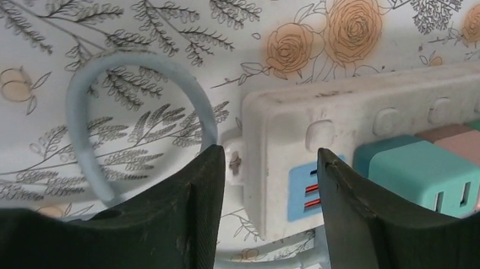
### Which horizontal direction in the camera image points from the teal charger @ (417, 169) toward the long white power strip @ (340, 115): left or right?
left

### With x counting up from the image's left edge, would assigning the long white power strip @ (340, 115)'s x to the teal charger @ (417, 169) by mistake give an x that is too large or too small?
too small

